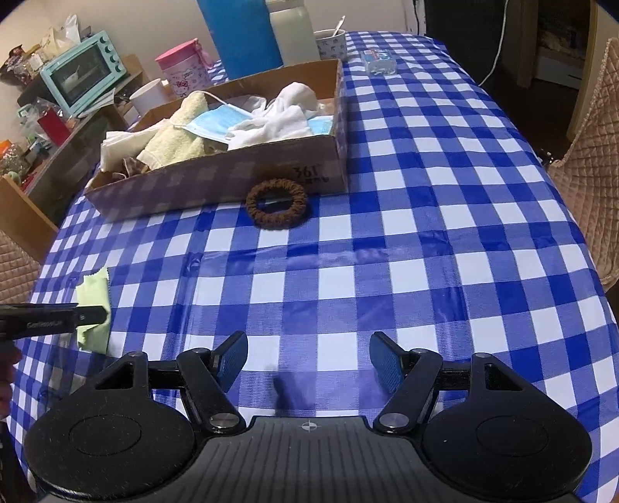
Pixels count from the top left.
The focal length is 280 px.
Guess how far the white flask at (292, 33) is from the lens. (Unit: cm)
36.2 centimeters from the camera.
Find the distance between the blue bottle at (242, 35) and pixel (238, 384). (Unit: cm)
Straight line: 53.1 centimeters.
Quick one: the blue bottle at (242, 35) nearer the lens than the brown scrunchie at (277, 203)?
No.
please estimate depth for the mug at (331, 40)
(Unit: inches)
I'd estimate 16.2 inches.
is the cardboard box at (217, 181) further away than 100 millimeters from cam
Yes.
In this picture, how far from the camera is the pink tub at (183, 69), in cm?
The depth is 43.6 centimeters.
